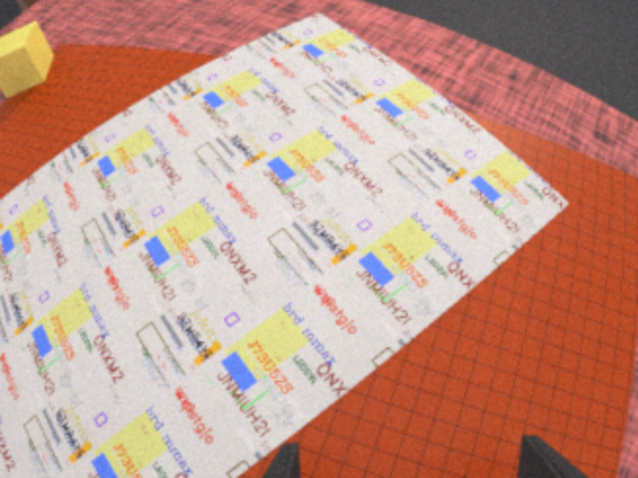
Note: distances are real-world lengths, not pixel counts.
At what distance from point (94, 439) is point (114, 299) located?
0.06 m

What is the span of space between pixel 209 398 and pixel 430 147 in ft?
0.52

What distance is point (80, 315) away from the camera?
0.608 feet

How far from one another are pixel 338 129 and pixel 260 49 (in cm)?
9.2

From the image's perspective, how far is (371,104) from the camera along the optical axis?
0.788 feet

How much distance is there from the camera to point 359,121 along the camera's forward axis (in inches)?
9.18

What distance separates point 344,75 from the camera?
25.4cm

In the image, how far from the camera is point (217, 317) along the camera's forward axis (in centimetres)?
18.1

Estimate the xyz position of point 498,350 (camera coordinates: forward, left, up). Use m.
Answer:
(0.167, -0.072, -0.044)

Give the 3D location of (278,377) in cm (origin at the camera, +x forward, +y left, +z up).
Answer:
(16.7, 1.6, -5.3)

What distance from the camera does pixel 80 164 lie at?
233 mm

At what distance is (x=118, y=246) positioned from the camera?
20.2 centimetres

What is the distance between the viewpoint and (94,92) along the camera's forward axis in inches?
10.52
